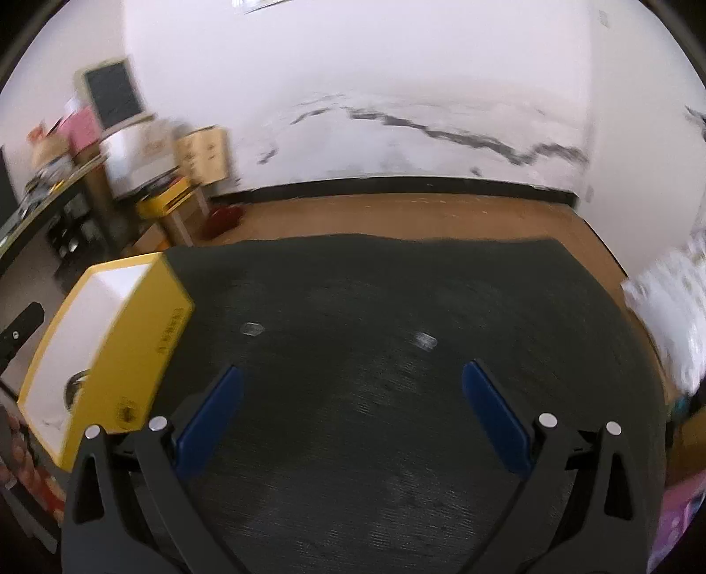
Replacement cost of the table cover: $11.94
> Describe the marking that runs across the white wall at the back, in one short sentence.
A jagged, dark grey crack-like line runs across the wall.
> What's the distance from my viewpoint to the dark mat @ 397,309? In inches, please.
13 in.
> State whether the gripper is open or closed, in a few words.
It is open.
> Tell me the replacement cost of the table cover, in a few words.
$11.94
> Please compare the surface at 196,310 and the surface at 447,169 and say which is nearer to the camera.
The surface at 196,310.
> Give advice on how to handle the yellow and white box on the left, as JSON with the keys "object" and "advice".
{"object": "yellow and white box", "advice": "Grip it gently by an edge and avoid squeezing hard enough to crush the sides."}
